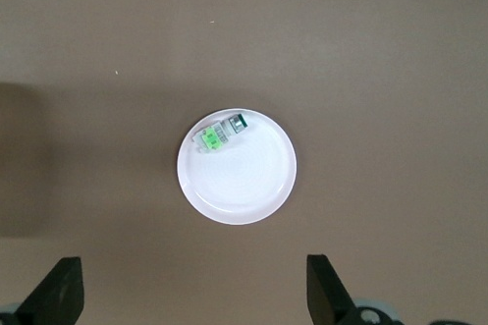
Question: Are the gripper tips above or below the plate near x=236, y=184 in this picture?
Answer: Below

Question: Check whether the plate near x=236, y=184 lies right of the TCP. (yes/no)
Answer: Yes

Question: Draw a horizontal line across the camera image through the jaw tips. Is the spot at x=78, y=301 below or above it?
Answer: Below

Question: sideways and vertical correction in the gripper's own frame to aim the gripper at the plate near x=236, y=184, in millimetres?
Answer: Right: 41 millimeters, then down: 86 millimeters

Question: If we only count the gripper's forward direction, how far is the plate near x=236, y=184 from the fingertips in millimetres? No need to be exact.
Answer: Approx. 435 millimeters

